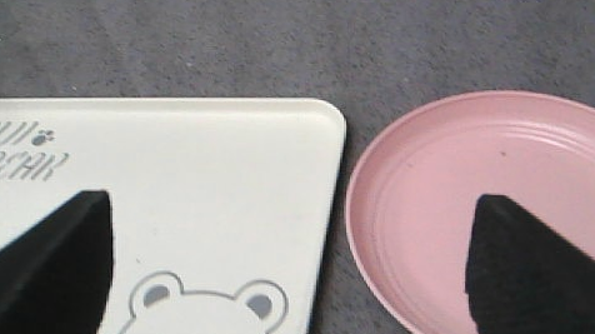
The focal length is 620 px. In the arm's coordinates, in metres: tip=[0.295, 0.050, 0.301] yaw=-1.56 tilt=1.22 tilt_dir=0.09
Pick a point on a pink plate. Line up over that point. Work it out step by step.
Pink plate: at (594, 180)
Going straight down, the gripper lands: below the image
Gap right in the image ≈ 0.147 m
Gap up in the image ≈ 0.187 m
Image right, in the arm's axes = (cos(yaw), sin(yaw)) = (cos(-1.56), sin(-1.56)) = (0.011, -1.000)
Image up, in the arm's axes = (-sin(yaw), cos(yaw)) = (1.000, 0.011)
Move = gap right * image right + gap up * image up = 0.147 * (0.011, -1.000) + 0.187 * (1.000, 0.011) = (0.189, -0.145) m
New position = tip + move = (0.295, 0.050) + (0.189, -0.145) = (0.484, -0.095) m
Distance to move = sqrt(0.189^2 + (-0.145)^2) = 0.238 m
Lined up before moving (within 0.02 m)? 0.238 >= 0.02, so no
